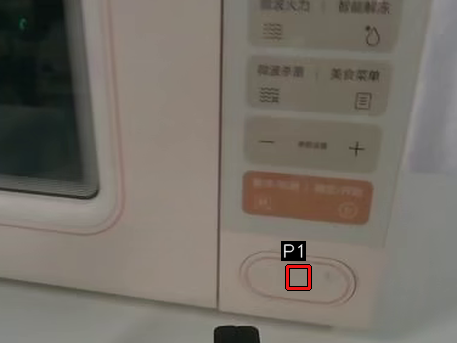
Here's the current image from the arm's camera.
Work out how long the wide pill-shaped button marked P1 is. Approx. 5.7 cm
